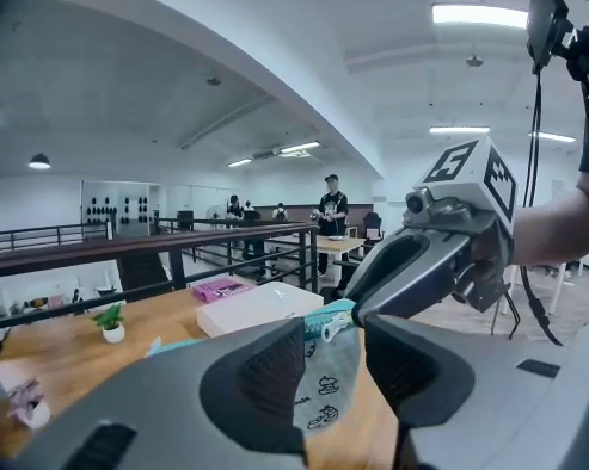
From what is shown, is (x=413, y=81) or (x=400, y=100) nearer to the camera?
(x=413, y=81)

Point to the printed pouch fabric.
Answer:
[325, 377]

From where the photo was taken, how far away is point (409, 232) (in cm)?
15.2

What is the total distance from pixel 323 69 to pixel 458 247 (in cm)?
245.9

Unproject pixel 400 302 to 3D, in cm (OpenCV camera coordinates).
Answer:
(6.7, 4.5, 9.9)

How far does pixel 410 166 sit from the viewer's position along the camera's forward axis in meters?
3.818

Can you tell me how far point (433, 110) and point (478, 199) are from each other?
14.642ft

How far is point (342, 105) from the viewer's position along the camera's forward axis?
2058mm

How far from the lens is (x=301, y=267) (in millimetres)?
1792

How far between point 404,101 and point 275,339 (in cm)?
426.0

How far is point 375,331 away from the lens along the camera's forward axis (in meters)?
0.077

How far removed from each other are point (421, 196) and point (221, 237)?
1040 mm

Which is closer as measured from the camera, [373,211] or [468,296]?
[468,296]

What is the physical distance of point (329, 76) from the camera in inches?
67.76

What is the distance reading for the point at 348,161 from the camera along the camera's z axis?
15.835 feet

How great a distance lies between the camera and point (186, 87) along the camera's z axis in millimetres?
2604

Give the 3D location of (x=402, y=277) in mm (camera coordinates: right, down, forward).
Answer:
(72, 30, 107)

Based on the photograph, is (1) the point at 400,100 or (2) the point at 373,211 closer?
(1) the point at 400,100
